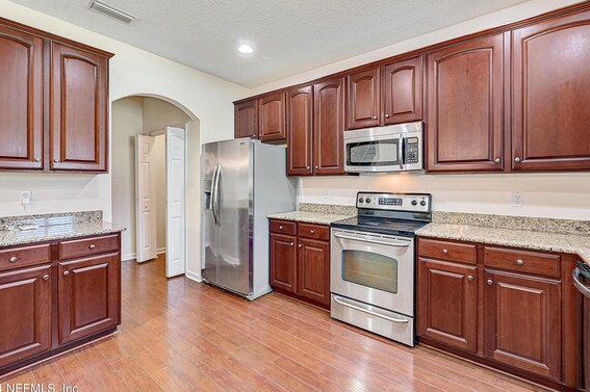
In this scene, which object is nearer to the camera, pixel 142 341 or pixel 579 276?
pixel 579 276

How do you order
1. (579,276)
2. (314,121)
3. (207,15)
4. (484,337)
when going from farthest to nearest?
(314,121), (207,15), (484,337), (579,276)

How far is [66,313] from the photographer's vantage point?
2192 mm

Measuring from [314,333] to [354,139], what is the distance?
1850mm

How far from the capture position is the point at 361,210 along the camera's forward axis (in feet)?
10.5

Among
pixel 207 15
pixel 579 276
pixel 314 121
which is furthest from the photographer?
pixel 314 121

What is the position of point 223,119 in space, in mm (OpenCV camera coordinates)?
(-992, -1073, 3995)

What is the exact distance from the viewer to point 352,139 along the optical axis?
9.55ft

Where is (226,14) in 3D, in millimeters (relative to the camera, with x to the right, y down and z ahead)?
(-574, -1530, 2390)

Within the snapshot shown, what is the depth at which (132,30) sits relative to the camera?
2.67 metres

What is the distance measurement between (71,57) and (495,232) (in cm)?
364

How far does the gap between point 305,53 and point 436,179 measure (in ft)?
6.29

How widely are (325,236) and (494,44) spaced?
2.11 metres

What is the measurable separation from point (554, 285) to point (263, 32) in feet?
9.71

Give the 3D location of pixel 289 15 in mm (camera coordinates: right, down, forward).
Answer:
(-42, -1535, 2406)

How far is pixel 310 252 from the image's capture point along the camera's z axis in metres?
3.02

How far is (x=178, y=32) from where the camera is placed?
8.85 feet

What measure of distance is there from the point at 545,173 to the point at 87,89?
12.3ft

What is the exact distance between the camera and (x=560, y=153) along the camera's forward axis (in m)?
1.93

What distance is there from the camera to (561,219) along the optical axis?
84.9 inches

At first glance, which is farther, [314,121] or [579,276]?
[314,121]

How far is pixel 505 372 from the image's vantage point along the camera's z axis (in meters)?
2.00

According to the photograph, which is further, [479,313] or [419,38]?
[419,38]
